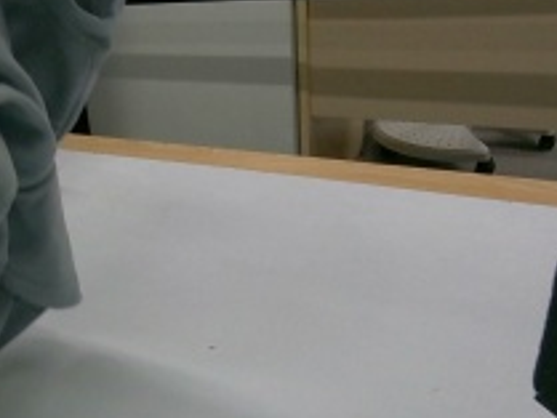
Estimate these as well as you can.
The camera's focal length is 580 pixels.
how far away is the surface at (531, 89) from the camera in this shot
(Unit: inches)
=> Somewhere near 57.2 in.
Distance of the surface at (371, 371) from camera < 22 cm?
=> Nope
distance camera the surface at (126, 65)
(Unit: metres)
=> The camera is 1.803 m from the surface at (126, 65).
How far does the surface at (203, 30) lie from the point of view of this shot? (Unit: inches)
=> It's about 65.9 in away.
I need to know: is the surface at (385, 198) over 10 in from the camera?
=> Yep
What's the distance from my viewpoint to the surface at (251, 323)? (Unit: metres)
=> Roughly 0.328 m from the viewpoint.
